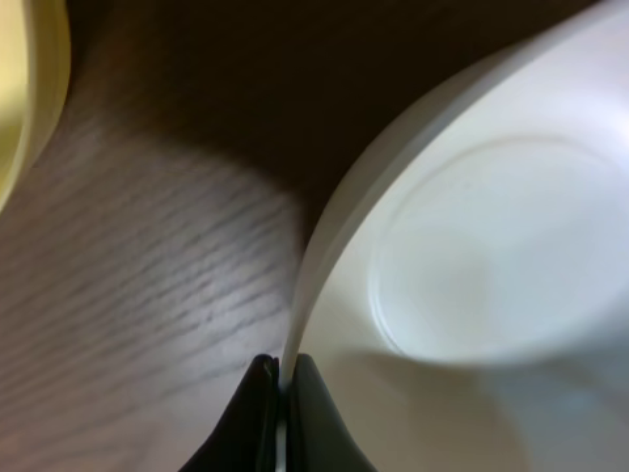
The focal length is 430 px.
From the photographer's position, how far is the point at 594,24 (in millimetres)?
119

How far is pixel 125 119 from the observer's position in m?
0.119

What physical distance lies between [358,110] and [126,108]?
6.7 centimetres

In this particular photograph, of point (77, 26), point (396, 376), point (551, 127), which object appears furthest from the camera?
point (396, 376)

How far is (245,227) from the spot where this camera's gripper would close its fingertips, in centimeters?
5.8

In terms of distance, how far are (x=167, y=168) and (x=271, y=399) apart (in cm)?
8.1

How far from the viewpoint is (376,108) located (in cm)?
12.7

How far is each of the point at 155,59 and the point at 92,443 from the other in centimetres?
15.0

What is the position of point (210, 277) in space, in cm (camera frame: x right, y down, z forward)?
(-3.6, 1.4, 14.2)

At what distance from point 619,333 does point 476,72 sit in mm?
105

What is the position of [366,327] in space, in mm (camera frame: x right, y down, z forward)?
(17, 31, 146)

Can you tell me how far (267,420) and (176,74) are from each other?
0.095 metres

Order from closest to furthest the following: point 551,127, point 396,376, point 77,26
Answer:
point 77,26
point 551,127
point 396,376

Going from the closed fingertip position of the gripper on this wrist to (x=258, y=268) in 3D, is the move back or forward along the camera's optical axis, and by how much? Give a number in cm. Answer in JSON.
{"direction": "forward", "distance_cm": 4.8}

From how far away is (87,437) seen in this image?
163 millimetres

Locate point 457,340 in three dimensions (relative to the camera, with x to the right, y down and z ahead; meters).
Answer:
(0.051, 0.037, 0.156)

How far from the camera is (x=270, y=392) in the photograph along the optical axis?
74mm

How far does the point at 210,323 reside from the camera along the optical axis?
0.149m

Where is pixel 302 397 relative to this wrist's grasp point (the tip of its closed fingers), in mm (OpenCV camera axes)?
(6, -7, -23)

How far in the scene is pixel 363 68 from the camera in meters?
0.122

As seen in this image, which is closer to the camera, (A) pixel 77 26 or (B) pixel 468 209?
(A) pixel 77 26

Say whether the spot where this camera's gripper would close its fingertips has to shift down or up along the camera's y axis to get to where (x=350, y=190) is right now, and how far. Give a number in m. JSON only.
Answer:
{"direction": "up", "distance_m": 0.048}

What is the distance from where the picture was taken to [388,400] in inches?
5.78

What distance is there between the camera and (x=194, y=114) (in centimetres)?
12.1

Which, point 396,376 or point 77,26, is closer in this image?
point 77,26

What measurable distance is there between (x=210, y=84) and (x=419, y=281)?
91 mm

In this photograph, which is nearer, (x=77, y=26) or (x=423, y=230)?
(x=77, y=26)
